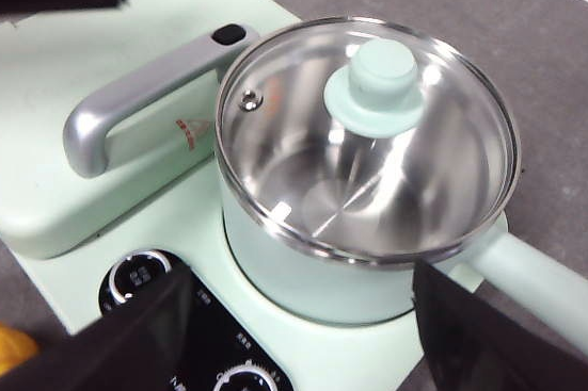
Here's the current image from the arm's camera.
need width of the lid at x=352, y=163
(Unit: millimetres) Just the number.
152
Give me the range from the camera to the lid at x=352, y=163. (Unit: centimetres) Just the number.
28.0
